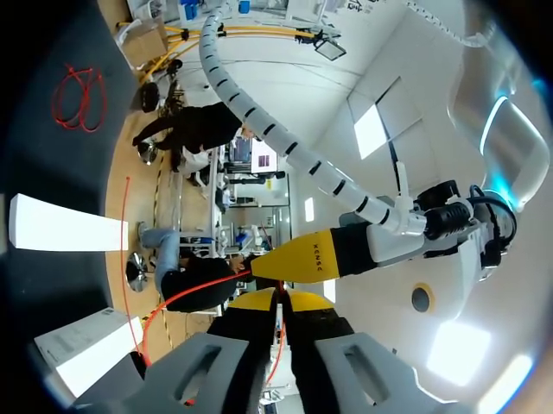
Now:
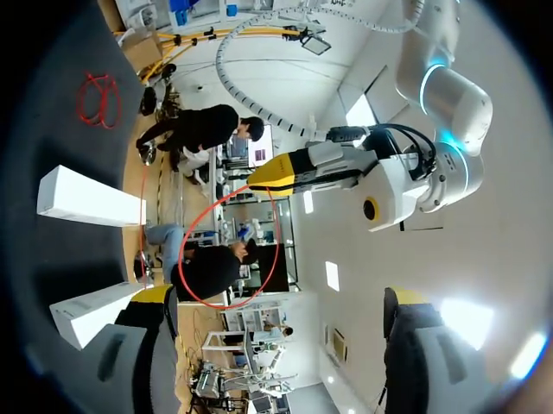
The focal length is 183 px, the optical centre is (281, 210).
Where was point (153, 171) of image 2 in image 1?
[152, 170]
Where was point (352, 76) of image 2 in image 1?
[363, 85]
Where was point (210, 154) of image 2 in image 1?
[211, 157]
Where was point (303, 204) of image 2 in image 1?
[304, 211]
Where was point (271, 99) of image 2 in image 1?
[278, 104]
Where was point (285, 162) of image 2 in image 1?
[325, 250]
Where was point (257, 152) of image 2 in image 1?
[261, 157]
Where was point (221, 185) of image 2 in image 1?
[221, 190]
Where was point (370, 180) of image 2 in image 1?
[433, 265]
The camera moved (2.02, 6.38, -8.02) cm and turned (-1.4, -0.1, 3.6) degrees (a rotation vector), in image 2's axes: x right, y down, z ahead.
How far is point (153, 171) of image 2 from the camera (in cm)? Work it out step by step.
Same point in image 1: (152, 170)
Lens distortion: too large to triangulate
Depth by eye ≈ 166.5 cm
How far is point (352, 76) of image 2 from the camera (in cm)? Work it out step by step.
Same point in image 1: (363, 85)
Lens distortion: too large to triangulate
Depth by eye ≈ 201.4 cm
